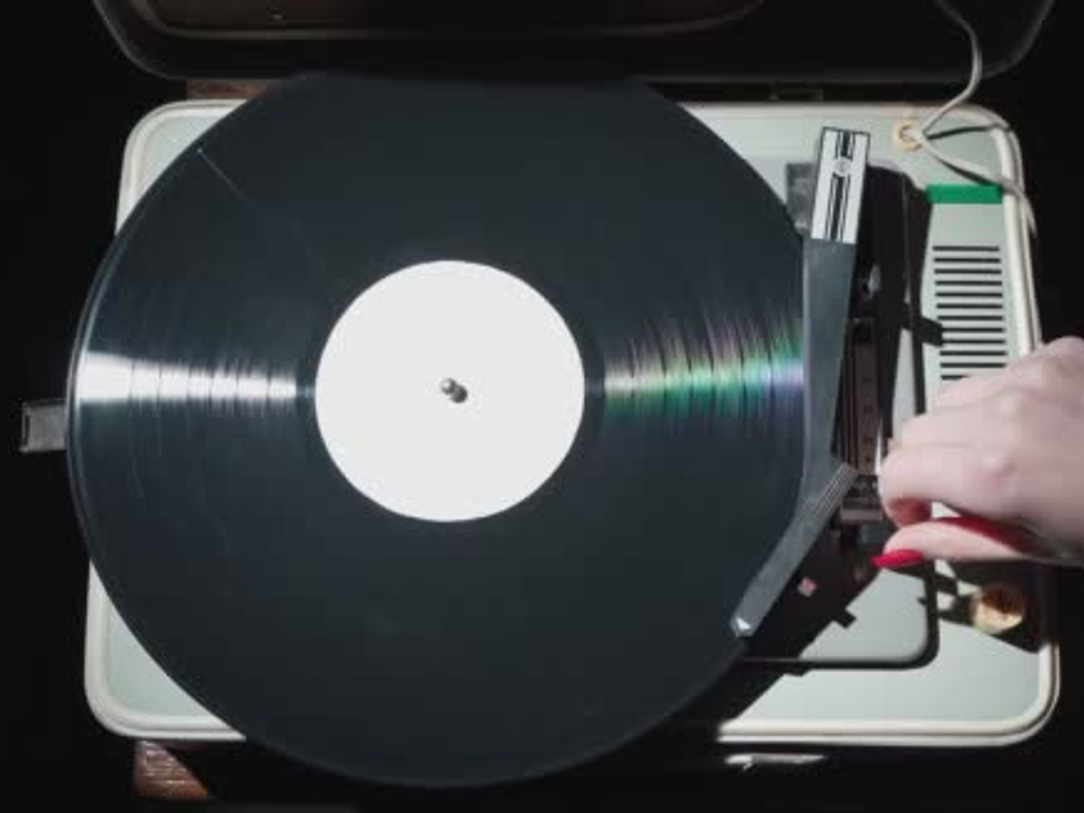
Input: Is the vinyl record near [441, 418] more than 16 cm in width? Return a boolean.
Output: True
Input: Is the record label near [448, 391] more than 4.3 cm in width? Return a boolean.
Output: True
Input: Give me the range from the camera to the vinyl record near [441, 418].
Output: The range from the camera to the vinyl record near [441, 418] is 63.4 cm.
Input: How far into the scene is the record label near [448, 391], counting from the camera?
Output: The record label near [448, 391] has a depth from the camera of 63.0 cm.
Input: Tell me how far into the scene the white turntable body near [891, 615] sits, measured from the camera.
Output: The white turntable body near [891, 615] lies at roughly 59.3 cm from the camera.
